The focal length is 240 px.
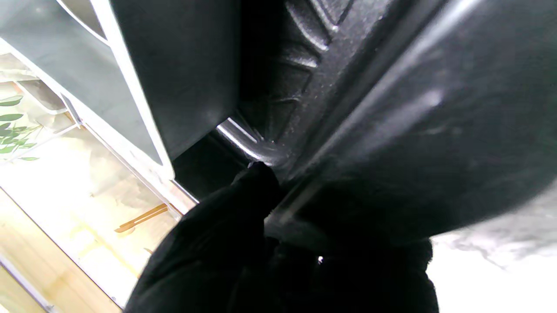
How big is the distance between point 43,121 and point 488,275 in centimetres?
100.3

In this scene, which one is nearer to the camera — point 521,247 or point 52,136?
point 521,247

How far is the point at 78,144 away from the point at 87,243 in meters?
0.299

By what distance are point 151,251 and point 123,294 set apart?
0.370 ft

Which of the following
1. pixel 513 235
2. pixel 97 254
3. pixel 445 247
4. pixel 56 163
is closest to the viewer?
pixel 513 235

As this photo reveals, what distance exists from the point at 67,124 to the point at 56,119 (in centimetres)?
3.5

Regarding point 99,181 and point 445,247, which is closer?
point 445,247

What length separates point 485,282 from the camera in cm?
13.7

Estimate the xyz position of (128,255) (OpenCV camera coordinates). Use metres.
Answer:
(-0.381, 0.234, 0.621)

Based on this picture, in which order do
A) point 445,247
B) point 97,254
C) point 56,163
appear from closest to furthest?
point 445,247, point 97,254, point 56,163

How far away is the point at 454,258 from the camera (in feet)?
0.460

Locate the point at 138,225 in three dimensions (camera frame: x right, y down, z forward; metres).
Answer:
(-0.376, 0.165, 0.663)

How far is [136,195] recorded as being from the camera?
69.8 centimetres

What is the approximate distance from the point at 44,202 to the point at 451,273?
0.829 meters

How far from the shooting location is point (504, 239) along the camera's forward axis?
0.370 feet

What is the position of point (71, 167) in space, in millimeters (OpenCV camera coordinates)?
(-569, 3, 663)

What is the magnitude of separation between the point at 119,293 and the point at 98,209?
0.225 metres

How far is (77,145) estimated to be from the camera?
0.699 metres

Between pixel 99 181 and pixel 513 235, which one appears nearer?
pixel 513 235

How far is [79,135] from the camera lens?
71.5 centimetres

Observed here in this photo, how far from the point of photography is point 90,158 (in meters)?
0.695

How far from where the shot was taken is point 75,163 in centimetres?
67.3

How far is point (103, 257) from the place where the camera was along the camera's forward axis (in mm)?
598
